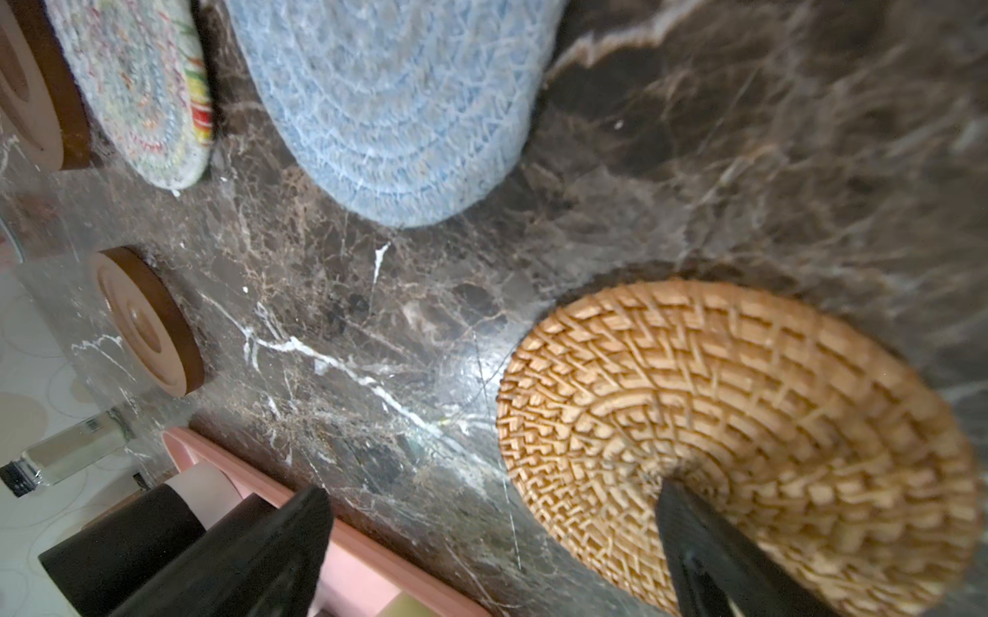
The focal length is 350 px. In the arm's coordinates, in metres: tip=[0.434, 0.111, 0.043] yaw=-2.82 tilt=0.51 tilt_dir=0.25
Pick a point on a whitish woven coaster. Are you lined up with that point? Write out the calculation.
Whitish woven coaster: at (131, 50)
Spot straight below the gripper: (523, 446)
Gap right in the picture ≈ -0.170 m
Gap up in the picture ≈ 0.115 m
Picture right, in the arm's axes = (cos(yaw), sin(yaw)) = (cos(-2.82), sin(-2.82)) = (-0.949, -0.316)
Picture up, in the arm's axes = (-sin(yaw), cos(yaw)) = (0.316, -0.949)
Move = gap right × picture right + gap up × picture up = -0.170 × (-0.949, -0.316) + 0.115 × (0.316, -0.949) = (0.198, -0.055) m
Goal = tip + move = (0.434, 0.111) + (0.198, -0.055) = (0.632, 0.056) m
Length of the move = √(0.198² + (-0.055)²) = 0.205 m
Lined up (within 0.02 m)? 0.205 ≥ 0.02, so no
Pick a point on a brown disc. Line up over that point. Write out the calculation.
Brown disc: at (149, 320)
Spot straight below the gripper: (523, 446)
Gap right in the picture ≈ -0.276 m
Gap up in the picture ≈ -0.021 m (measured in the arm's xy plane; from this camera angle, the point appears above the landing spot)
Picture right, in the arm's axes = (cos(yaw), sin(yaw)) = (cos(-2.82), sin(-2.82)) = (-0.949, -0.316)
Picture up, in the arm's axes = (-sin(yaw), cos(yaw)) = (0.316, -0.949)
Move = gap right × picture right + gap up × picture up = -0.276 × (-0.949, -0.316) + (-0.021) × (0.316, -0.949) = (0.255, 0.107) m
Goal = tip + move = (0.434, 0.111) + (0.255, 0.107) = (0.689, 0.218) m
Length of the move = √(0.255² + 0.107²) = 0.277 m
Lined up before moving (within 0.02 m)? 0.277 ≥ 0.02, so no
